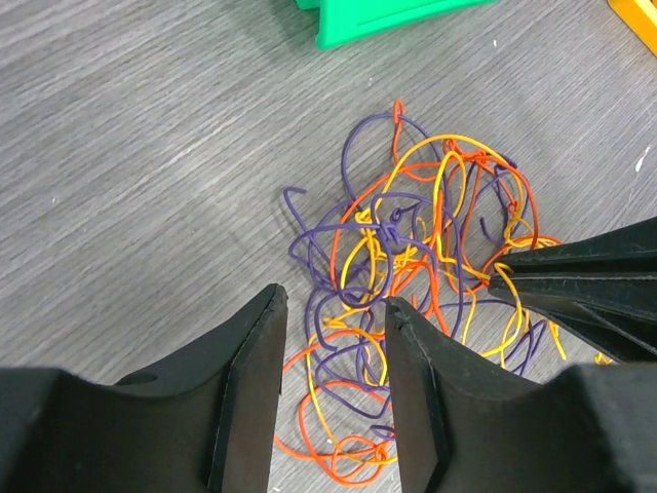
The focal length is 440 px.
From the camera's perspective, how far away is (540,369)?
297 millimetres

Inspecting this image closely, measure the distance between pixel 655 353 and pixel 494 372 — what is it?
0.148 meters

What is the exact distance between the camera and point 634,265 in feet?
0.564

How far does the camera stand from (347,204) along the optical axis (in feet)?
0.757

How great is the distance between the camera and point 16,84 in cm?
17.1

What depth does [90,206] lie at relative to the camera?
18.4cm

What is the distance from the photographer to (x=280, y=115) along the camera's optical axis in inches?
8.43

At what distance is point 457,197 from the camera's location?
0.844 feet

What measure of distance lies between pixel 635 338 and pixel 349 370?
0.133 meters

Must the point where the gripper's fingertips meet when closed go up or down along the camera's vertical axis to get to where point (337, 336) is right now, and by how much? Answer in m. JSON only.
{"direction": "down", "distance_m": 0.028}

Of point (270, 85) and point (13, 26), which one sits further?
point (270, 85)

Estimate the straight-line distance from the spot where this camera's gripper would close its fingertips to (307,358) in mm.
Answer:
86

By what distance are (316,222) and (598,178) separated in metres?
0.223

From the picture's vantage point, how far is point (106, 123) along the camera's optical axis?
18.4 centimetres

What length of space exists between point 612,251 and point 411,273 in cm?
9.9

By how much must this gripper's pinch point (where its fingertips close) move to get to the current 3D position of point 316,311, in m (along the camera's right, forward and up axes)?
(-0.008, 0.075, -0.014)

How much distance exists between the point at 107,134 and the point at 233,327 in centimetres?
12.3

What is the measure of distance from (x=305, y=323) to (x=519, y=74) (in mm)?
205

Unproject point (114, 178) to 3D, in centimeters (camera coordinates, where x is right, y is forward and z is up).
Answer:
(-8.9, 18.7, 2.8)

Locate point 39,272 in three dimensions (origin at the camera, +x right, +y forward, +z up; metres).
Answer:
(-0.114, 0.177, -0.010)

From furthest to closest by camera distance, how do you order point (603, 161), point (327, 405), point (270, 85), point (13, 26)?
point (603, 161)
point (327, 405)
point (270, 85)
point (13, 26)

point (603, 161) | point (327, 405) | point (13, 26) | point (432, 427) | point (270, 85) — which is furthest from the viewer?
point (603, 161)

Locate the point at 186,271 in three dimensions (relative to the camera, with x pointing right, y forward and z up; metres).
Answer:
(-0.063, 0.200, -0.011)

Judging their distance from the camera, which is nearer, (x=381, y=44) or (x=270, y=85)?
(x=270, y=85)

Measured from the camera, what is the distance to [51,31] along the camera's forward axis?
17.5cm

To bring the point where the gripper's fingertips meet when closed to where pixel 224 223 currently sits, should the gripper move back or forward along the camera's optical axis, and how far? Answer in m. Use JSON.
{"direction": "forward", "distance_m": 0.057}

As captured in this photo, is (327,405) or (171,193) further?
(327,405)
